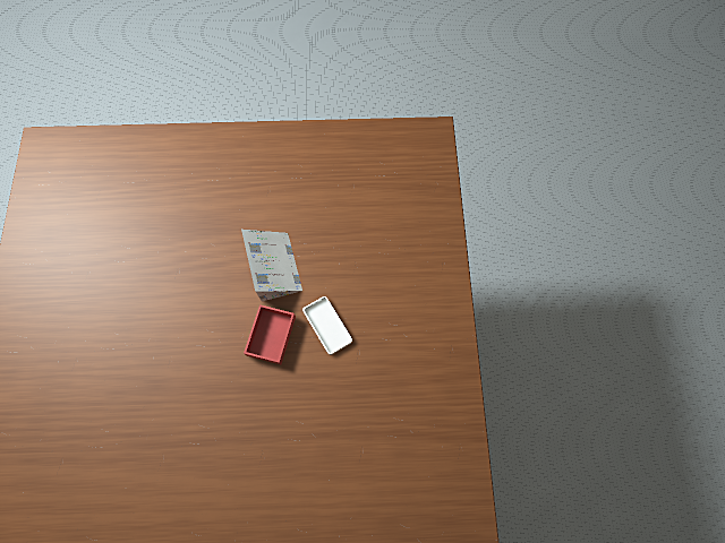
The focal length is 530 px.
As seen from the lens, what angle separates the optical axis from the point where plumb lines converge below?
~19 degrees
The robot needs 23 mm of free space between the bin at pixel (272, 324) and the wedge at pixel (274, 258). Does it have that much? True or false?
false
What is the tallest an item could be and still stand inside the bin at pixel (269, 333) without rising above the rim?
~22 mm
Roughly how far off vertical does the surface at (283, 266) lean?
~50 degrees
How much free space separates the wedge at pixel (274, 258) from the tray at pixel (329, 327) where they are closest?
~30 mm
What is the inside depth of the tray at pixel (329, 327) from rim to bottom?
~8 mm
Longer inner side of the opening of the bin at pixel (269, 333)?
~79 mm
